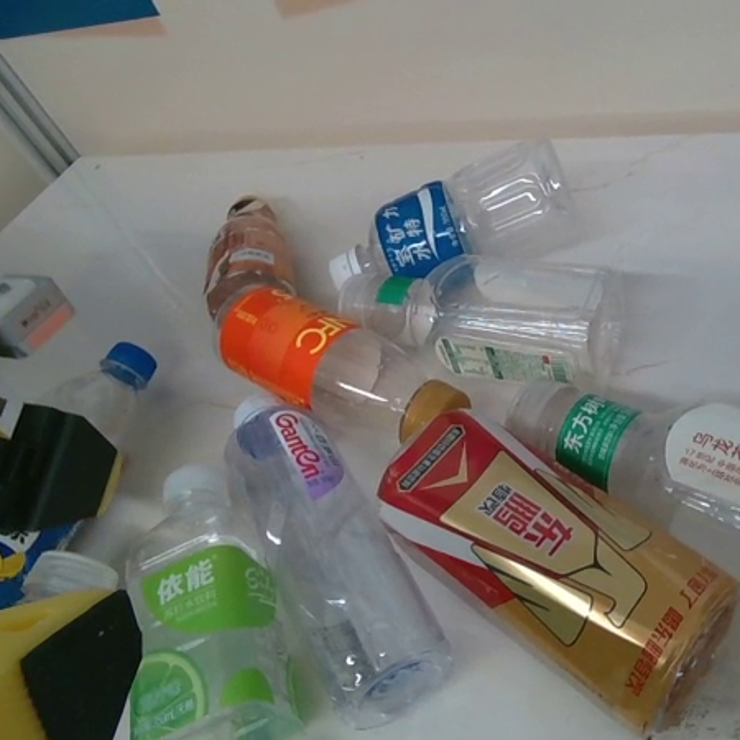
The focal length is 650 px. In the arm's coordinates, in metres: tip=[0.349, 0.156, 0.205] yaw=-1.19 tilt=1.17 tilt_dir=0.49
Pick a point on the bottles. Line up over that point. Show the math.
Bottles: at (462, 495)
Where the gripper would land: below the picture
Offset right in the picture ~ -0.027 m
Offset up in the picture ~ 0.098 m
Picture right, in the arm's axes = (cos(yaw), sin(yaw)) = (cos(-1.19), sin(-1.19)) = (0.372, -0.928)
Picture up, in the arm's axes = (-sin(yaw), cos(yaw)) = (0.928, 0.372)
Move = offset right * picture right + offset up * picture up = -0.027 * (0.372, -0.928) + 0.098 * (0.928, 0.372) = (0.081, 0.062) m
Target = tip + move = (0.349, 0.156) + (0.081, 0.062) = (0.430, 0.218) m
Length of the move = sqrt(0.081**2 + 0.062**2) = 0.102 m
Lined up already (within 0.02 m)? 0.102 >= 0.02, so no
